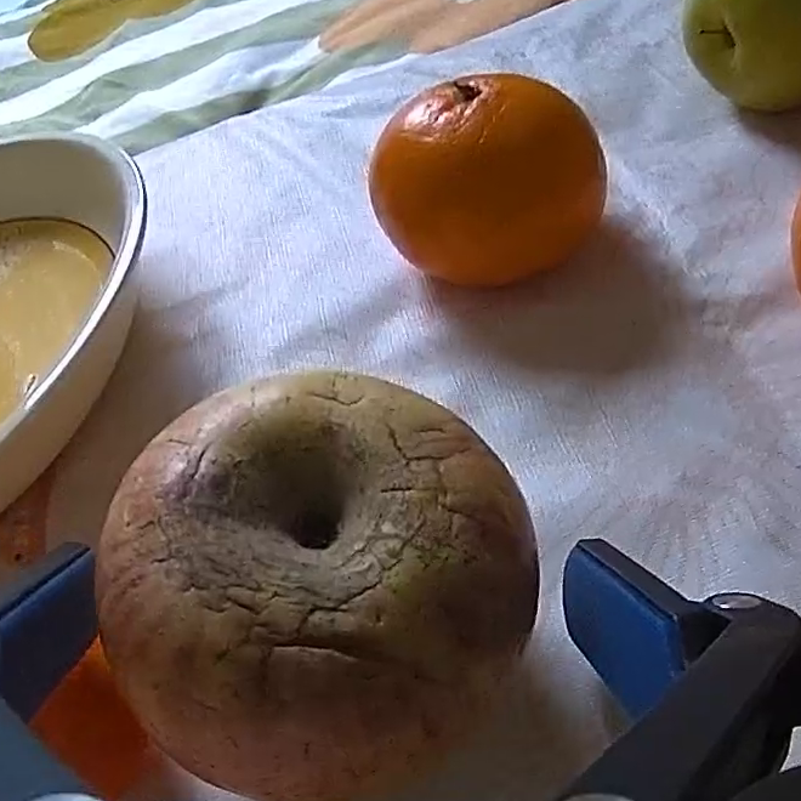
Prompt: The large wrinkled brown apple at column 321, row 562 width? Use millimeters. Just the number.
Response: 60

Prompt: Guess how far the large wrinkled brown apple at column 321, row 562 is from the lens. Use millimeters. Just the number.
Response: 116

